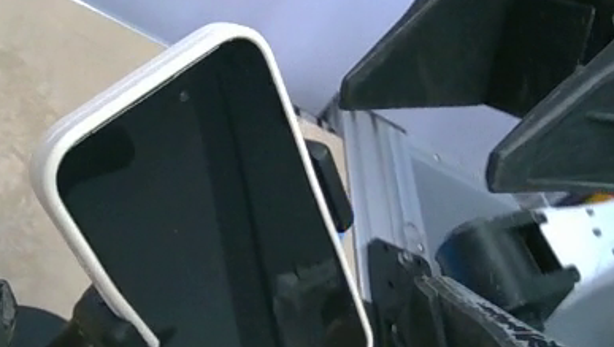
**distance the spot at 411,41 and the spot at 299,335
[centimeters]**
11.8 cm

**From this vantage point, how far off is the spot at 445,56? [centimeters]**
27.6 cm

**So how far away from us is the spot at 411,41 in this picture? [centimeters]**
26.4 cm

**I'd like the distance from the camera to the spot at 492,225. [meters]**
0.488 m

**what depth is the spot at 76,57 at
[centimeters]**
55.6 cm

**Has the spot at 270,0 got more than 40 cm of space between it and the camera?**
yes

